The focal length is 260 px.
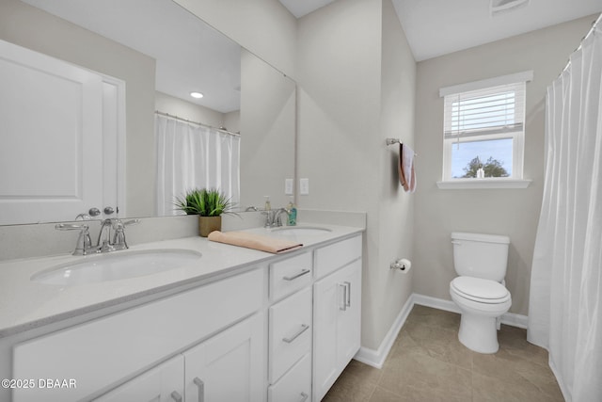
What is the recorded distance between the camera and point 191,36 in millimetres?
1305

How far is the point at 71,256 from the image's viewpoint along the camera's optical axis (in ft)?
2.88

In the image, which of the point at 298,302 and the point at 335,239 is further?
the point at 335,239

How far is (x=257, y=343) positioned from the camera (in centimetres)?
90

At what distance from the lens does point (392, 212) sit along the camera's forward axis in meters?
1.96

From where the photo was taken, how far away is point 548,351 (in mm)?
1810

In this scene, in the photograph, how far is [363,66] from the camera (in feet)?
5.63

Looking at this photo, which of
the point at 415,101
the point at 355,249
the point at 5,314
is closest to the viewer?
the point at 5,314

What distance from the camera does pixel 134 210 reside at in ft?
3.60

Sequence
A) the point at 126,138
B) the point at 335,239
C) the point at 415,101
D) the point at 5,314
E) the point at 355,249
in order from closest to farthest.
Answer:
1. the point at 5,314
2. the point at 126,138
3. the point at 335,239
4. the point at 355,249
5. the point at 415,101

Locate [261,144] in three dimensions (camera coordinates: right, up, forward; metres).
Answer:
(-0.28, 0.39, 1.79)

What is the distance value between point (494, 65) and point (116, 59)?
9.36 ft

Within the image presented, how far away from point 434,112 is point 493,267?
5.02ft

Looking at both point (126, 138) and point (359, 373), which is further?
point (359, 373)

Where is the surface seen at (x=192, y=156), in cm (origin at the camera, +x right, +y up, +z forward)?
(-56, 23, 133)

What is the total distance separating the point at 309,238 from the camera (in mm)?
1354

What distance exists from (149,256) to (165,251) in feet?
0.19

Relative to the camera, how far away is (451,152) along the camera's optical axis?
255cm

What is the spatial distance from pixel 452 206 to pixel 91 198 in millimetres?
2720

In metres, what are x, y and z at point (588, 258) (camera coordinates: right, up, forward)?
(1.36, -0.27, 1.23)

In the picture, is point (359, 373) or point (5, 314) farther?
point (359, 373)

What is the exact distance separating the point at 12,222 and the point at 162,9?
104cm

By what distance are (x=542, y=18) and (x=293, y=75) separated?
1980 mm
